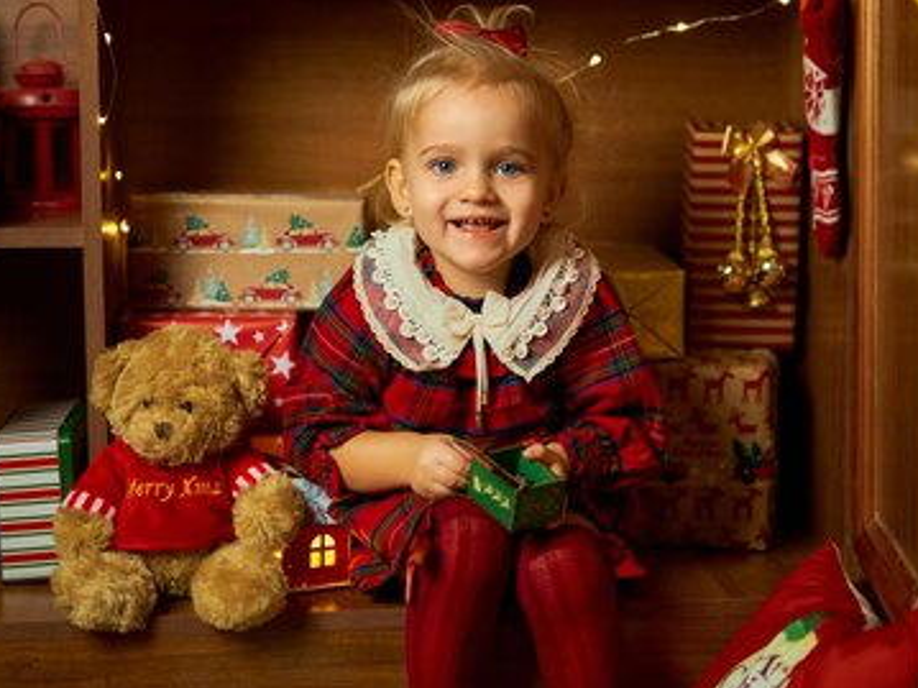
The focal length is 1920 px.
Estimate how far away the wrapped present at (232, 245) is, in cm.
219.7
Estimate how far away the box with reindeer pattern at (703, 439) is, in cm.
218.9
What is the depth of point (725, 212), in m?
2.268
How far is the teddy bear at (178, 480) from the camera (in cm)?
195.8
